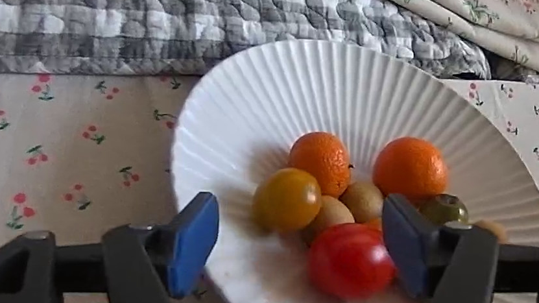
Measure how far the yellow-orange tomato at 287,202 and the red tomato at 348,261 are from each other. Use centimetres. Digits only. -> 3.8
Ignore everything else; how wide is the yellow-orange tomato at 287,202, in centimetres? Digits only. -> 3.0
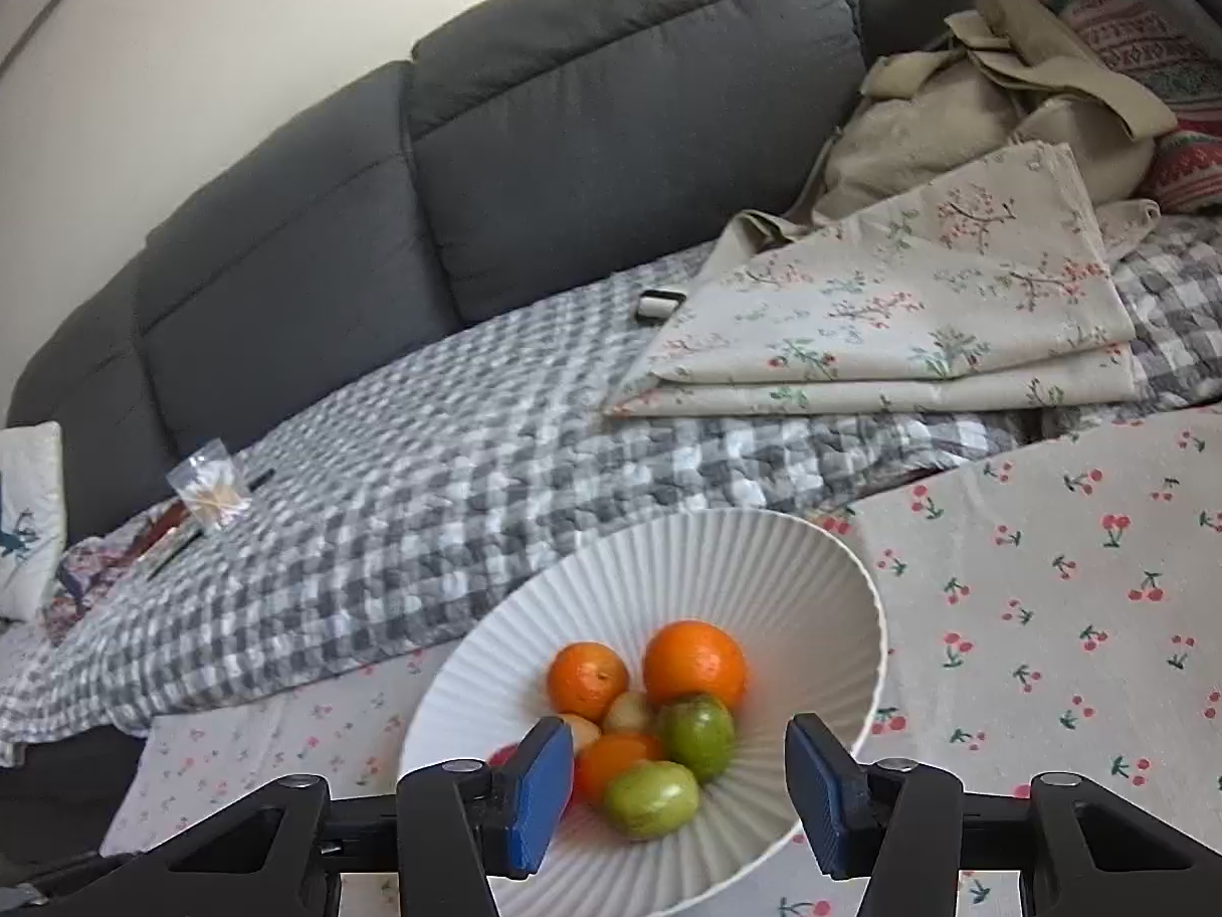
Measure how far the yellow-orange tomato at 614,753 and the cherry-print cloth at 1150,608 are from each other. Use centimetres. Digits only. -> 21.8
Ignore everything else; how wide is the green lime at 697,726, in centimetres? Digits only. -> 2.6
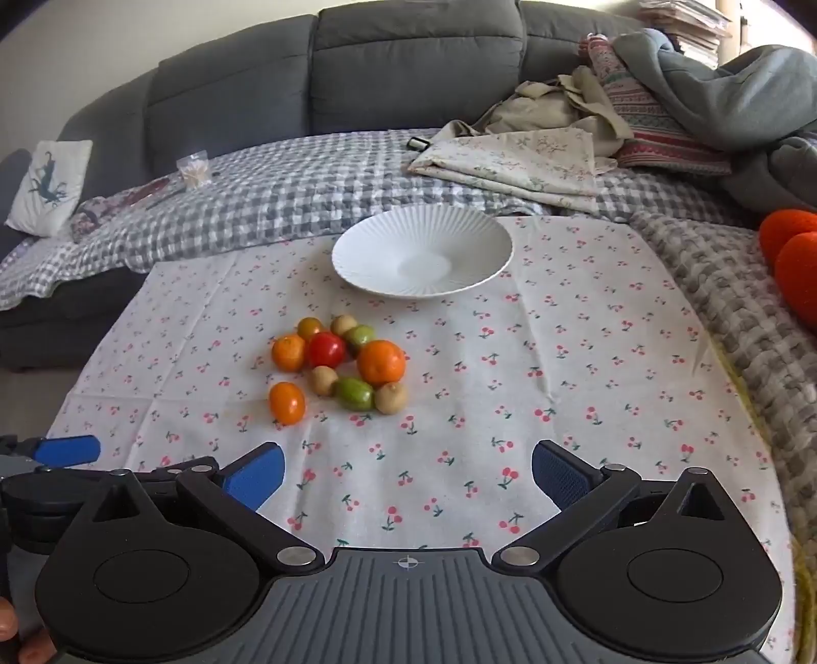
Measure how far the red tomato at 327,349 and the white ribbed plate at 412,252 are from each other. Use centimetres. Digits only. -> 22.2
Ignore everything else; how wide is the green fruit at 356,395, in centimetres? Digits only. -> 3.4
